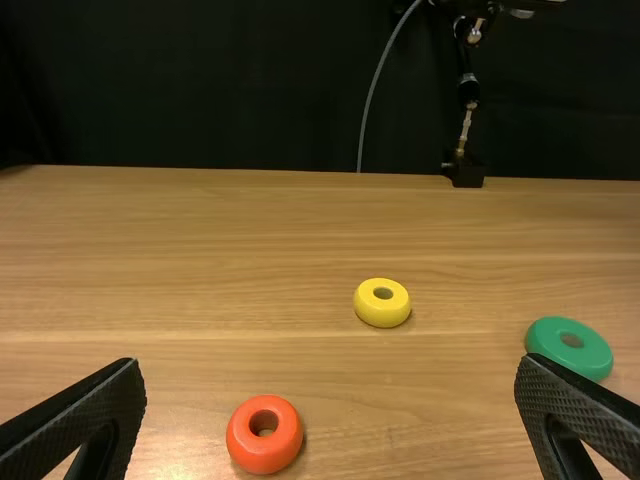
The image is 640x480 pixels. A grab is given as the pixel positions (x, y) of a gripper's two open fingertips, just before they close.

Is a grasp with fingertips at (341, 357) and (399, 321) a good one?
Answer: No

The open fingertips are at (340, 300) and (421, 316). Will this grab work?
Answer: Yes

